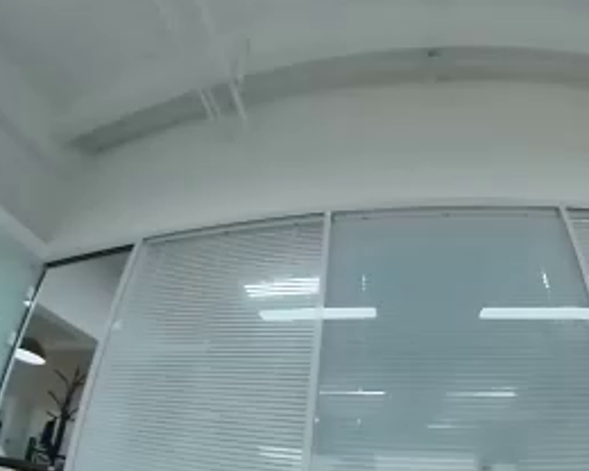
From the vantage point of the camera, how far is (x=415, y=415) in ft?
3.146

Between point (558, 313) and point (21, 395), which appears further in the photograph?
point (21, 395)

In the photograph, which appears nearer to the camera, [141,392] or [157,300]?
[141,392]

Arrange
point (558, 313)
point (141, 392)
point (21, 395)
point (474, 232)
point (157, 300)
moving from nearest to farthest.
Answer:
1. point (558, 313)
2. point (141, 392)
3. point (474, 232)
4. point (157, 300)
5. point (21, 395)

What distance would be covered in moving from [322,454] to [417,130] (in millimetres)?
1700

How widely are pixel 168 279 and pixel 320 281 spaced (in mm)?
770

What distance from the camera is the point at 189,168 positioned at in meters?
2.183

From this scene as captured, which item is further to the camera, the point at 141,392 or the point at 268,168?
the point at 268,168

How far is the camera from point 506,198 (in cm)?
144.4

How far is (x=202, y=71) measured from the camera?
2.140 metres

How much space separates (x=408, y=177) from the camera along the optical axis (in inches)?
64.89

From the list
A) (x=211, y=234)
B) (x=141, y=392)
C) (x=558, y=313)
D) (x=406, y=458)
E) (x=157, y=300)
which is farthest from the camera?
(x=211, y=234)

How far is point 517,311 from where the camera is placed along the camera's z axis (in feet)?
3.632

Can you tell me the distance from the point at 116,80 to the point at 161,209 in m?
0.995

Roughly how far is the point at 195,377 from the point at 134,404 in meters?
0.309

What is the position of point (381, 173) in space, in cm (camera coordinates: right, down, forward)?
(42.0, -31.5, 171.2)

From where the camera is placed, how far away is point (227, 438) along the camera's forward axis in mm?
1053

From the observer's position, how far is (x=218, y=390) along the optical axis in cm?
119.0

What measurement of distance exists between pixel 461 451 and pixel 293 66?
2307mm

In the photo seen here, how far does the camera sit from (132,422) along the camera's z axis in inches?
46.56

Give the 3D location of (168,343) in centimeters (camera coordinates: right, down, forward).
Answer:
(-55.8, 44.5, 140.1)

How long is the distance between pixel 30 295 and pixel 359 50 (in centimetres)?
248.4

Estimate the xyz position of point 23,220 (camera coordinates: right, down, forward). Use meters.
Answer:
(-1.949, -0.232, 2.224)
